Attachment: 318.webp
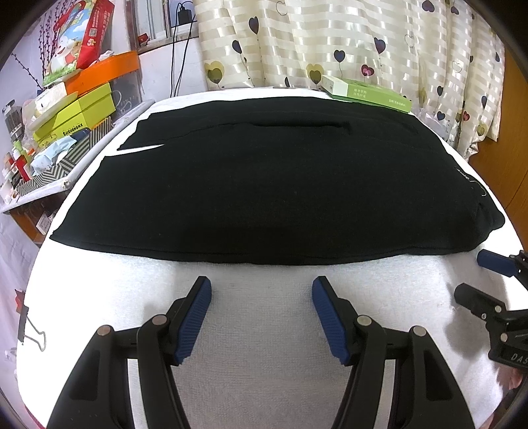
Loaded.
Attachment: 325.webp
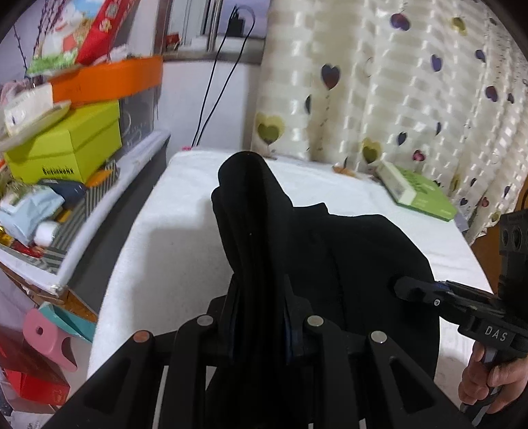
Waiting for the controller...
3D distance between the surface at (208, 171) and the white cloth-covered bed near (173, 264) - 0.192 m.
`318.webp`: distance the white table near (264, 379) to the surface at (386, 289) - 0.098 m.
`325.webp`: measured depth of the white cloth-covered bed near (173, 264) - 0.209 m.
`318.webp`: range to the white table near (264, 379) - 0.087 m.
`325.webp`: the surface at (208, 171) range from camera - 0.352 m.
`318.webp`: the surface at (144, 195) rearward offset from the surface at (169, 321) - 0.100 m.
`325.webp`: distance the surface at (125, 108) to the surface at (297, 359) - 0.473 m.
